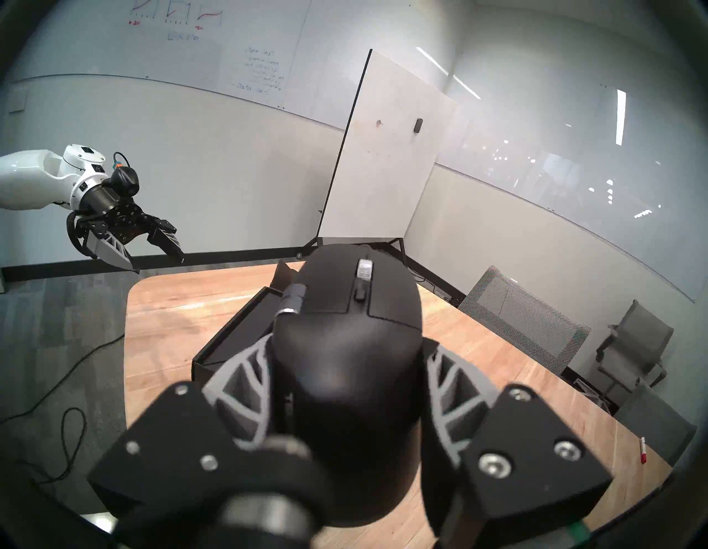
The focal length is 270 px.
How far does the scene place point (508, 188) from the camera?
2.349m

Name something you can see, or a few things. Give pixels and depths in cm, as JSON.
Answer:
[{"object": "mouse", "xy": [352, 325], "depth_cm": 9.7}]

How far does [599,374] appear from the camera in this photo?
1866mm

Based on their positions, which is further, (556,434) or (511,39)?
(511,39)

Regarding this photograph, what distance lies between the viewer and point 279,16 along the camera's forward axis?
1.413 metres

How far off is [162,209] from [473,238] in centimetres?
266.7

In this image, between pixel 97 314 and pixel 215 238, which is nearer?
pixel 97 314

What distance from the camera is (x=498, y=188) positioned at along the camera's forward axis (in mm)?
2413

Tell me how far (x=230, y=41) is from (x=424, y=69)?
5.911 feet

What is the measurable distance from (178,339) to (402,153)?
7.748 feet

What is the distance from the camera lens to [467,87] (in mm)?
2490

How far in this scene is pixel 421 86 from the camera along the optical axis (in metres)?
2.087

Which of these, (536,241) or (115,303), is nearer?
(115,303)

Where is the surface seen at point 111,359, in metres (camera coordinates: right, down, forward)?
(-1.148, 0.443, 1.105)

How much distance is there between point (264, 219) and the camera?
216.8cm

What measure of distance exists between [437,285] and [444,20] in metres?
2.672

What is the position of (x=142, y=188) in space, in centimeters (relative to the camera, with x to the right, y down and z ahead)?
(-128.1, -48.9, 149.6)

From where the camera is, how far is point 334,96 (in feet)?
6.443
